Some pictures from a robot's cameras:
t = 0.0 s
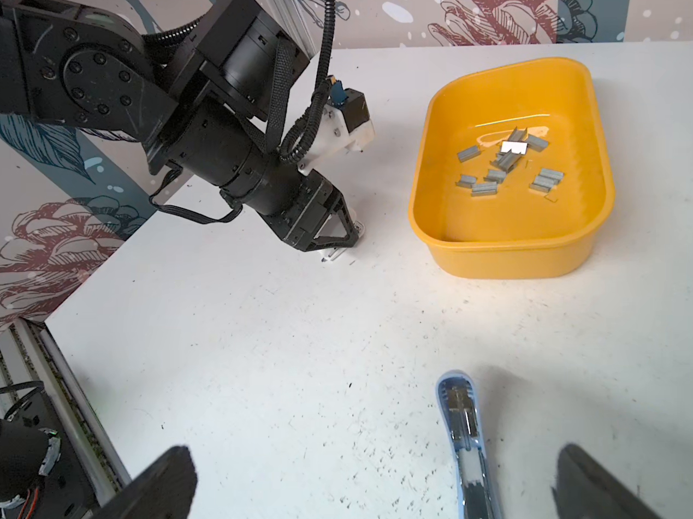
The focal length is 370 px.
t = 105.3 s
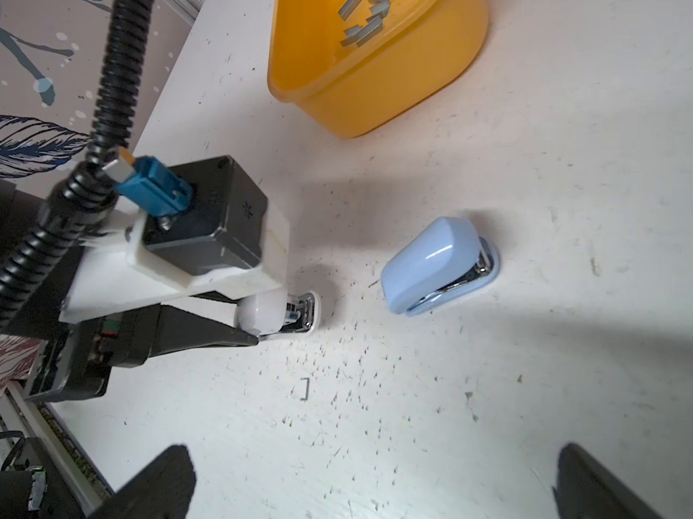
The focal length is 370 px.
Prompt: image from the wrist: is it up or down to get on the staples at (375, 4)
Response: Up.

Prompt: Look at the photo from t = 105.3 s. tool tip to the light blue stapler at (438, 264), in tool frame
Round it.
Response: Right by 3 cm, up by 0 cm and forward by 9 cm.

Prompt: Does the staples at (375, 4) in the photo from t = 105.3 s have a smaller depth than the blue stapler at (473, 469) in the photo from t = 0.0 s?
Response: No.

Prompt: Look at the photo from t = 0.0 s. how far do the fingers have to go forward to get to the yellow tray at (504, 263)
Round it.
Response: 21 cm.

